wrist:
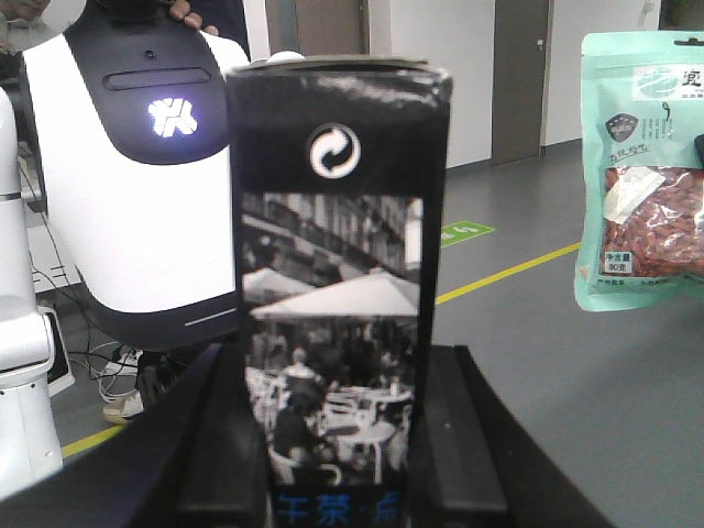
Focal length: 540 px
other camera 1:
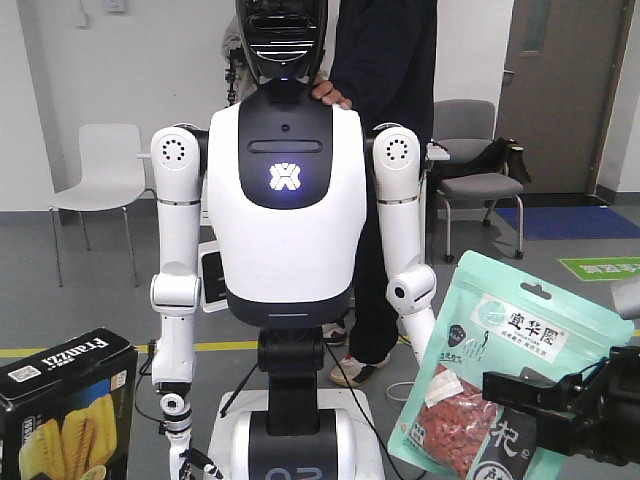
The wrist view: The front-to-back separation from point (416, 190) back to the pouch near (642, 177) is 26 cm.
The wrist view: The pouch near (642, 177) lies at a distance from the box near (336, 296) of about 32 cm.
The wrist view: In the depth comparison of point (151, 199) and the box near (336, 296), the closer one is the box near (336, 296).
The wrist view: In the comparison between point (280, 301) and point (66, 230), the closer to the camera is point (280, 301).
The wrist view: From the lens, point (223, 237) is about 70 cm away.
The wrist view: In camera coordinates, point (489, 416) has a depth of 9 cm.
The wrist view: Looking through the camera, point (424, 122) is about 8 cm away.
